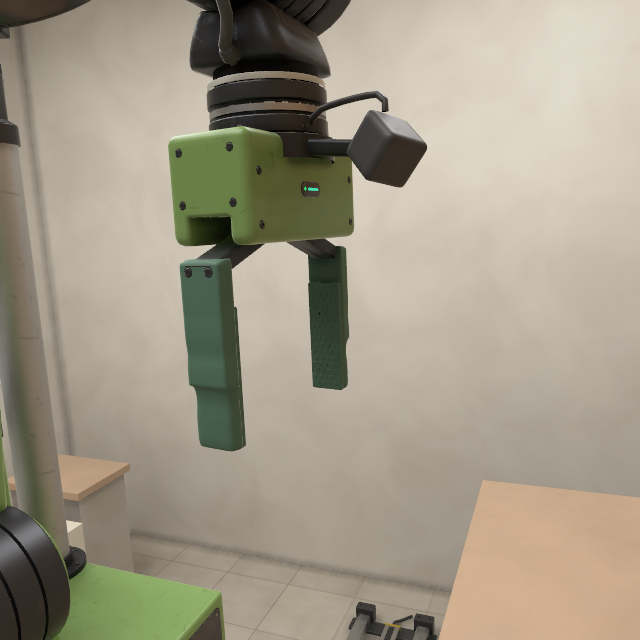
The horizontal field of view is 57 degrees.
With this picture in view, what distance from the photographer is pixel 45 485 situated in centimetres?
72.8

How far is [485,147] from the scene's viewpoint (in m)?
2.074

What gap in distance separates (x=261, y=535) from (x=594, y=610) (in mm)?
1937

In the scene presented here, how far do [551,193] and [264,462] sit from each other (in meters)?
1.624

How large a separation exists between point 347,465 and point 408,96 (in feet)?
4.880

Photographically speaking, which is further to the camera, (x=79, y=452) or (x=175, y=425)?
(x=79, y=452)

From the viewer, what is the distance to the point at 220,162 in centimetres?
26.7

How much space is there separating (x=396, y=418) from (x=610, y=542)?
3.970 feet

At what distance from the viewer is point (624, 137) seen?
191.2 centimetres

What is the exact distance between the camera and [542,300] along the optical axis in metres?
2.089

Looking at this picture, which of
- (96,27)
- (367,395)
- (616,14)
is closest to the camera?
(616,14)

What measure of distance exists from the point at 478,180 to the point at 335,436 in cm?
117.7

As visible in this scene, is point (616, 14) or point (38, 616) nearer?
point (38, 616)

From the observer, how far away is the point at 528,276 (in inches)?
82.39

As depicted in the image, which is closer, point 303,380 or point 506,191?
point 506,191

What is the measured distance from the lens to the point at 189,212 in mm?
280

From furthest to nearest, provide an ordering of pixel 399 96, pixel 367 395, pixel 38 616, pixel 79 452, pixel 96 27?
pixel 79 452 > pixel 96 27 > pixel 367 395 > pixel 399 96 > pixel 38 616

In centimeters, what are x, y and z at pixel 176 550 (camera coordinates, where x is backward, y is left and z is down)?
(-283.2, 69.2, 111.2)

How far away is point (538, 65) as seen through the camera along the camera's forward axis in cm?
196.9

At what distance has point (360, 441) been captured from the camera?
8.024ft

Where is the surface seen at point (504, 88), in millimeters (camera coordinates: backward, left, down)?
(-2019, -635, -796)

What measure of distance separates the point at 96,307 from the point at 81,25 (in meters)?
1.271

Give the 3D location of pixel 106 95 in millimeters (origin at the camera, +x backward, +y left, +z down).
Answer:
(-2623, 954, -1003)
